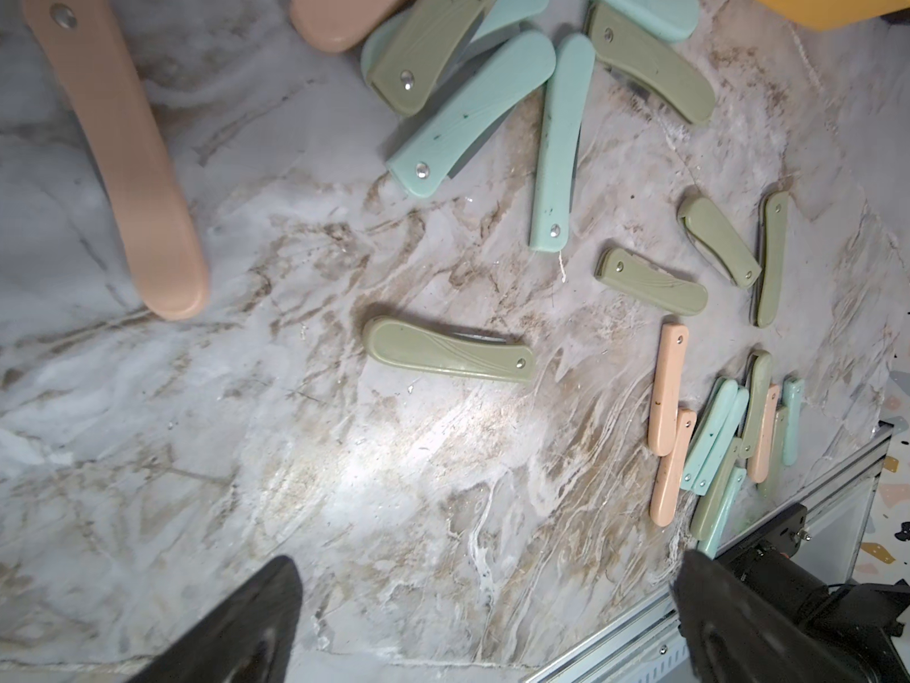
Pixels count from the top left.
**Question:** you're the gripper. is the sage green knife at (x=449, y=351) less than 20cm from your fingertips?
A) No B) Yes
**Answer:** B) Yes

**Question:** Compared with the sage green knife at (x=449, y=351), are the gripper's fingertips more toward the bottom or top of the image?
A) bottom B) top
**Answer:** A) bottom

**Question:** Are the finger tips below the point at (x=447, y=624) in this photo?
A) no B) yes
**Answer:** A) no

